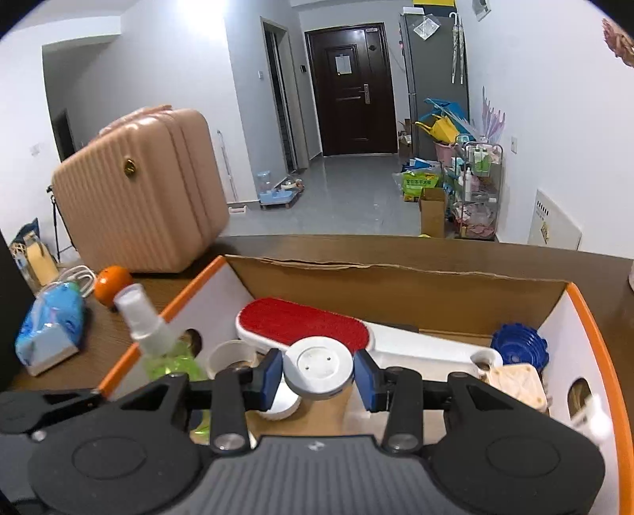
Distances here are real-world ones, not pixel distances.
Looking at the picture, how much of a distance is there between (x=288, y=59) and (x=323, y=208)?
7.643ft

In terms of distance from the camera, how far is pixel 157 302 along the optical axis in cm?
36.0

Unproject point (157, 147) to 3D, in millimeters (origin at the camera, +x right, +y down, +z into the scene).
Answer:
(-196, -170, 293)

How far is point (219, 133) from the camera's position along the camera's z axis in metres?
2.321

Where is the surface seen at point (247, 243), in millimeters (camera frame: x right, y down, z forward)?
(-112, -67, 458)

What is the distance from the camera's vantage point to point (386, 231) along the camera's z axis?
6.799 feet

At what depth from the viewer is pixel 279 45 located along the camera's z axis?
9.074ft

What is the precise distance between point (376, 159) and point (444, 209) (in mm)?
2467

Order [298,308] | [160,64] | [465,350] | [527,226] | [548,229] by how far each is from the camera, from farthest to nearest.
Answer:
[160,64] > [527,226] > [548,229] > [298,308] > [465,350]

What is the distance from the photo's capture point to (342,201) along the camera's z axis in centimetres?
265.5

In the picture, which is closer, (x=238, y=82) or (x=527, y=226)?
(x=527, y=226)

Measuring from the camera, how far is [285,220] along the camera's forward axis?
2.468 meters

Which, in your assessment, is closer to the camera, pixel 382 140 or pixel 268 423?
pixel 268 423

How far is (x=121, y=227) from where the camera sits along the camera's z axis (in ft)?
1.181

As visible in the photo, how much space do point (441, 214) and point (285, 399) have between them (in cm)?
184.3

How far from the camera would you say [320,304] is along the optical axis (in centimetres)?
27.2

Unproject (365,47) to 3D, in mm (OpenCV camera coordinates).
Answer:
(680, -3399, 3131)

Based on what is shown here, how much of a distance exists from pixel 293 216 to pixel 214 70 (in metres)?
1.553

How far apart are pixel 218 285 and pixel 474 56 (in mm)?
2535

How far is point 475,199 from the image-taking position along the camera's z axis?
63.67 inches

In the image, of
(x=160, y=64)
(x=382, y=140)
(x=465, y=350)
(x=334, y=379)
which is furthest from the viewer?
(x=382, y=140)

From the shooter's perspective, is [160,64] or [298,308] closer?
[298,308]

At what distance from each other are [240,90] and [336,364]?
2762 millimetres
